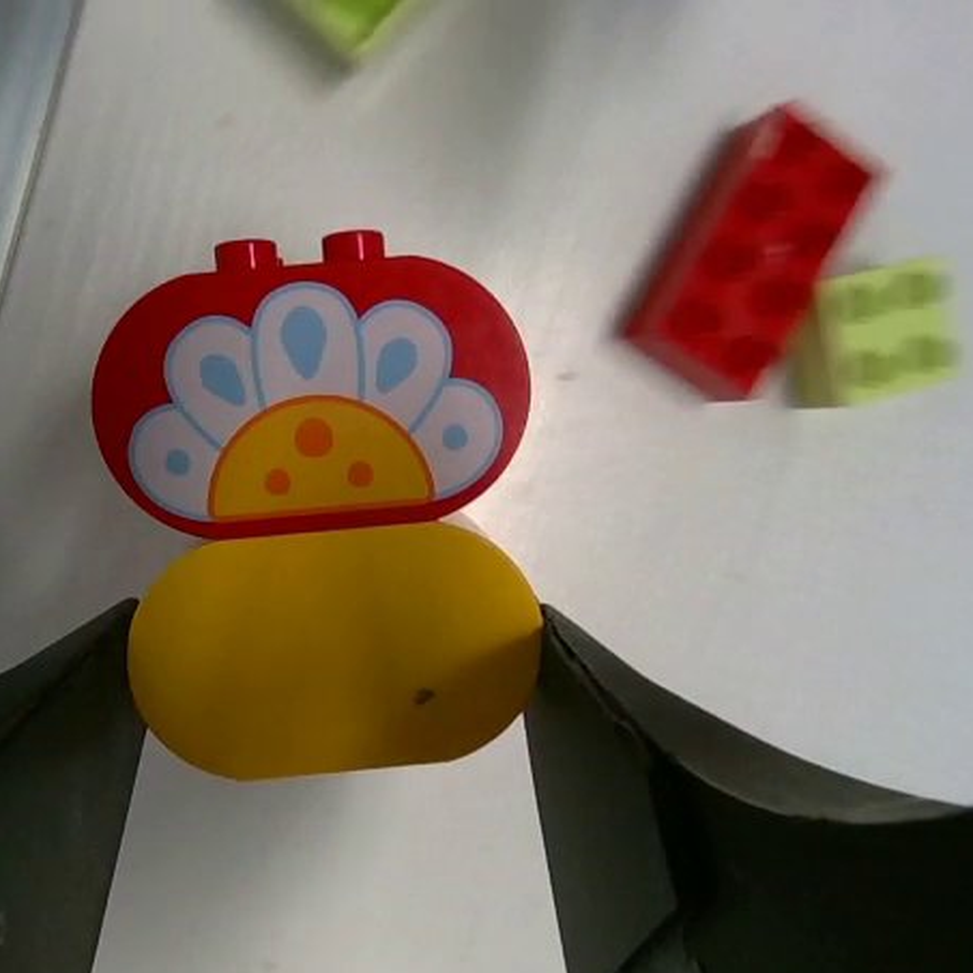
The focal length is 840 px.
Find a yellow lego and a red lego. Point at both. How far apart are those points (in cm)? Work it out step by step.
Yellow lego: at (877, 342), depth ~ 20.4 cm
Red lego: at (724, 301), depth ~ 19.8 cm
Difference in the image plane ~ 4.1 cm
Depth difference = 20.4 - 19.8 = 0.6 cm
Total distance = sqrt(difference in the image plane**2 + depth difference**2) = sqrt(4.1**2 + 0.6**2) = 4.1 cm
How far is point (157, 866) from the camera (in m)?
0.21
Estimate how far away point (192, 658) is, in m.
0.12
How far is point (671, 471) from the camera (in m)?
0.22
